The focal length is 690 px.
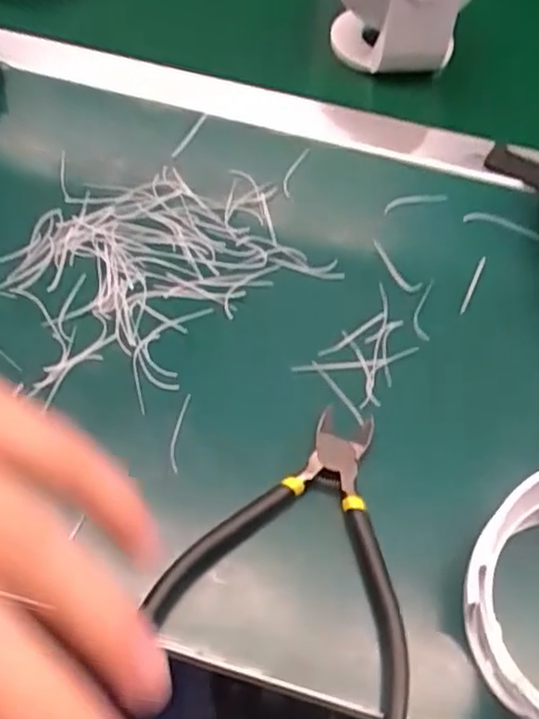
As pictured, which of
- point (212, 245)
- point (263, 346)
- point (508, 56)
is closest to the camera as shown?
point (263, 346)

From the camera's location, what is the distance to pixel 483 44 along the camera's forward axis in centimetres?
61.7

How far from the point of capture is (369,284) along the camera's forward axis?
408 mm

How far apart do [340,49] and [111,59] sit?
18.3 cm

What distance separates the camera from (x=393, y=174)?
472 mm

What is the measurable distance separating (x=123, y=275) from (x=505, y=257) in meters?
0.223

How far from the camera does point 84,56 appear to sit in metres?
0.554

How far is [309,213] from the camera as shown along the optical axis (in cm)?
45.7

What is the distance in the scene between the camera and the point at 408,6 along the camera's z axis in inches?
19.66

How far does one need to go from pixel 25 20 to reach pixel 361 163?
292 mm

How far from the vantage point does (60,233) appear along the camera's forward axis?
0.422m

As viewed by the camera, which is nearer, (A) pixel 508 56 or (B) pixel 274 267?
(B) pixel 274 267

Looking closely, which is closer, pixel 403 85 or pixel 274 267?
pixel 274 267

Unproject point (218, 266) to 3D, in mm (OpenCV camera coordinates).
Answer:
(-30, -53, 414)

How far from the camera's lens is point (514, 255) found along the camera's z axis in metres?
0.415

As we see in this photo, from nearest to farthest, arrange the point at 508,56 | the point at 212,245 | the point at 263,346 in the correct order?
the point at 263,346 < the point at 212,245 < the point at 508,56

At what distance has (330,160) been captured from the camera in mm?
476

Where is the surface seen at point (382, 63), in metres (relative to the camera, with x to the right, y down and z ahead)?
(0.085, -0.217, 0.548)

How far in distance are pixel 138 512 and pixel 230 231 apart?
29.2 cm

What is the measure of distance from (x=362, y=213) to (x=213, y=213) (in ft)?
0.310

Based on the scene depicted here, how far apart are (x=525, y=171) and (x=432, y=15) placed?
0.139m

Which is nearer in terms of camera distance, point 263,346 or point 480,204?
point 263,346

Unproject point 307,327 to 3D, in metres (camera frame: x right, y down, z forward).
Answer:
(0.021, -0.016, 0.388)
